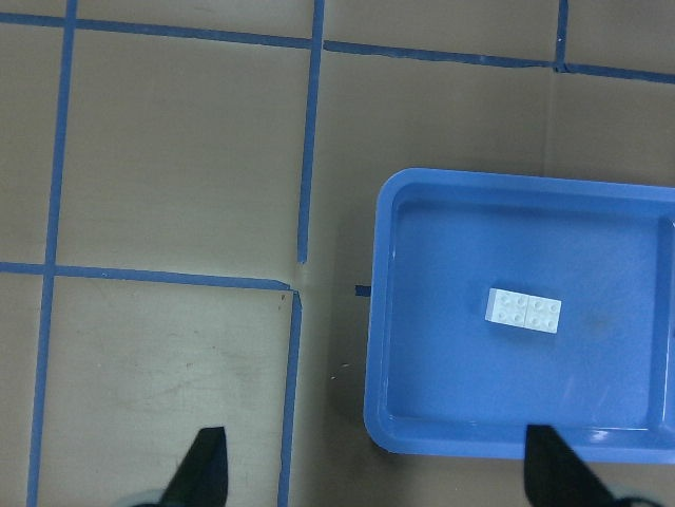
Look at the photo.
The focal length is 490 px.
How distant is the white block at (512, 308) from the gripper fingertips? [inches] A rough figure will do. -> 14
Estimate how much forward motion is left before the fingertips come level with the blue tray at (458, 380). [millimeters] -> 318
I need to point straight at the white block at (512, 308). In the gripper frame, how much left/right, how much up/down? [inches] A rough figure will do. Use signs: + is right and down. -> (6, 1)
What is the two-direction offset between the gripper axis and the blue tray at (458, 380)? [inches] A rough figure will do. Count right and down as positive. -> (4, 4)
